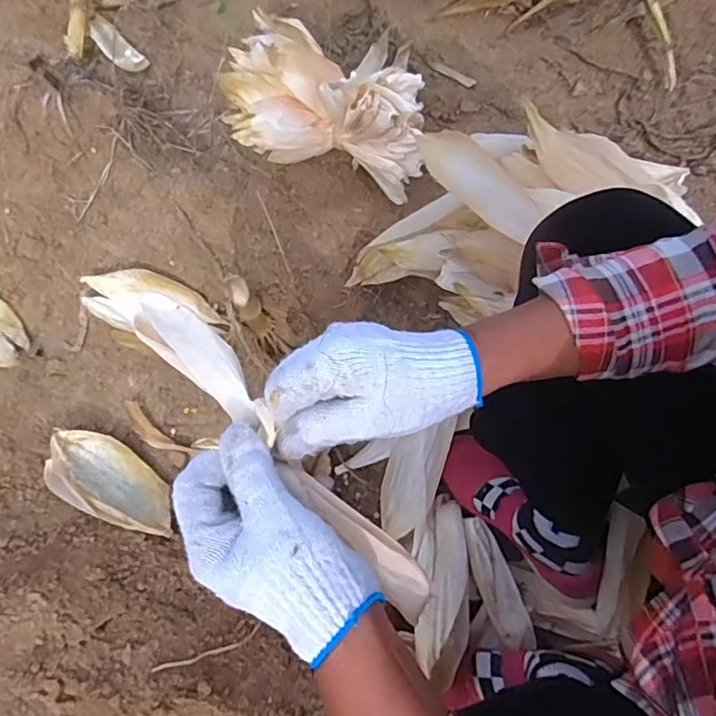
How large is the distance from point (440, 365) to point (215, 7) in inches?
42.88

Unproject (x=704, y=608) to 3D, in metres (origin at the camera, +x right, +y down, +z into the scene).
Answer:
(0.205, 0.149, 0.331)

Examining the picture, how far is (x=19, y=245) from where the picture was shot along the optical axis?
2.891ft

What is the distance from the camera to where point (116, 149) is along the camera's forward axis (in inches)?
34.16

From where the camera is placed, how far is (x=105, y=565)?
70.5cm

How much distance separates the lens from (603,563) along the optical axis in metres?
0.632

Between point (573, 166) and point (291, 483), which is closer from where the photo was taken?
point (291, 483)

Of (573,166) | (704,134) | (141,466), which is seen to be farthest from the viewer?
(704,134)

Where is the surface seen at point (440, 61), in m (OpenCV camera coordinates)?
(0.152, -0.544, 1.023)

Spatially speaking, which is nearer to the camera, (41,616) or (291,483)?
(291,483)

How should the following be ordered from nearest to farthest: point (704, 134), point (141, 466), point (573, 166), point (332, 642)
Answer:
point (332, 642), point (573, 166), point (141, 466), point (704, 134)

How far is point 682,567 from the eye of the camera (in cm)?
39.7

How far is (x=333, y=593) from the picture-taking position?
0.919 feet

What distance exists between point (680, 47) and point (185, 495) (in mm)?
1154

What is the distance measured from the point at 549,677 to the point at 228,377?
458 mm

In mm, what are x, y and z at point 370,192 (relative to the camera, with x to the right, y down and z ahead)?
(19, -245, 828)

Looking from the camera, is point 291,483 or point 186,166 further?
point 186,166

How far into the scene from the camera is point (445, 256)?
2.297ft

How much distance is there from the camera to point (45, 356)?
0.857 metres

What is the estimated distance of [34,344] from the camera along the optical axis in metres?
0.858

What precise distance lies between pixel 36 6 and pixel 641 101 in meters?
1.128

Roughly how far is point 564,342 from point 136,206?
75.4 centimetres

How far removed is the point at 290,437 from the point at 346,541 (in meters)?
0.072
